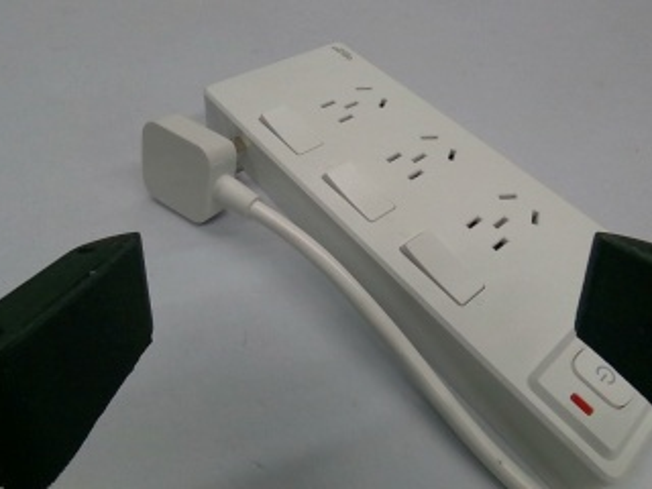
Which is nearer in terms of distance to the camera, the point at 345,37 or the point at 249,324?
the point at 249,324

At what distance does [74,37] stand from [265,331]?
224 millimetres

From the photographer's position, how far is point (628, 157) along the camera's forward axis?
24.2 cm

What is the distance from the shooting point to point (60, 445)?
66 mm

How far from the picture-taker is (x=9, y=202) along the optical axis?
0.606ft

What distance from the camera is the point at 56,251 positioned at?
172mm

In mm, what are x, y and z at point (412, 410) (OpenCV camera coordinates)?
(29, 56, 147)

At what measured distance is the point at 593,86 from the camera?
283 mm

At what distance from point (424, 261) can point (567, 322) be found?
5.1cm

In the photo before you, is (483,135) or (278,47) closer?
(483,135)

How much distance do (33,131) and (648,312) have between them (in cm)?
24.7

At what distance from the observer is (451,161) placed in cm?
19.0

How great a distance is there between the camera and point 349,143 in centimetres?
19.1

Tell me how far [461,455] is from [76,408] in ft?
0.379

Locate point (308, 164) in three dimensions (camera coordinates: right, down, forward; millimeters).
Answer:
(-7, -33, 181)

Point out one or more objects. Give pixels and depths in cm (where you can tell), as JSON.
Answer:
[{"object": "red-marked switch", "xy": [598, 386], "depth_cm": 12.9}, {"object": "strip", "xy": [432, 245], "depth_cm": 15.8}, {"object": "cable", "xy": [351, 296]}, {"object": "plug", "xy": [188, 166], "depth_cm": 17.2}]

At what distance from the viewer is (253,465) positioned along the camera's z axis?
0.133 m

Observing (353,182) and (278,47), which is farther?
(278,47)
